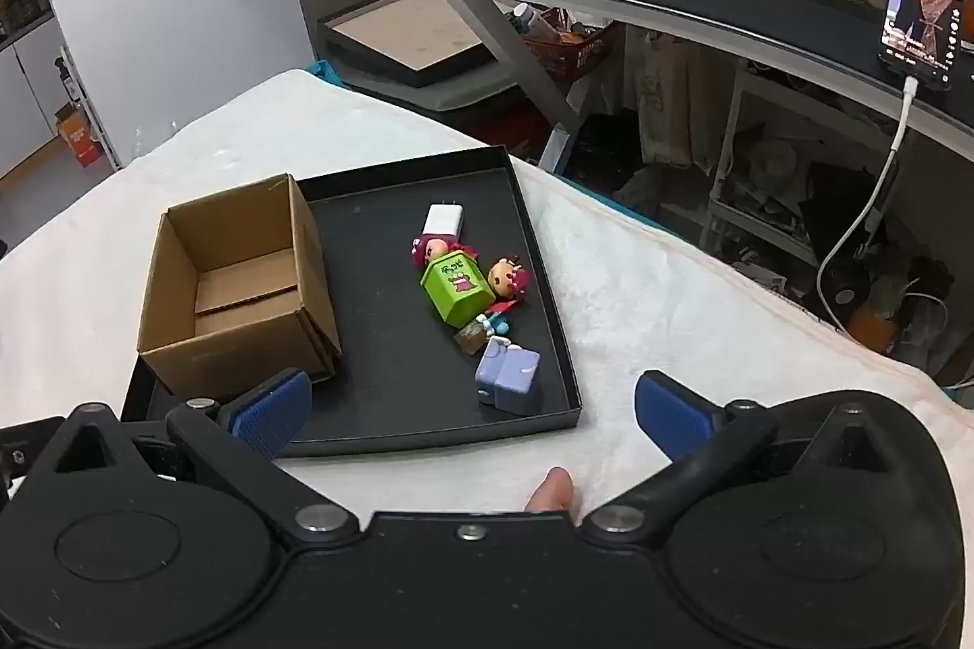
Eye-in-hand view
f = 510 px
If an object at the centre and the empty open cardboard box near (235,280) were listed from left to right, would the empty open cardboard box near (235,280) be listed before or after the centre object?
before
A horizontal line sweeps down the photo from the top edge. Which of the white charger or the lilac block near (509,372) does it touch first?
the white charger
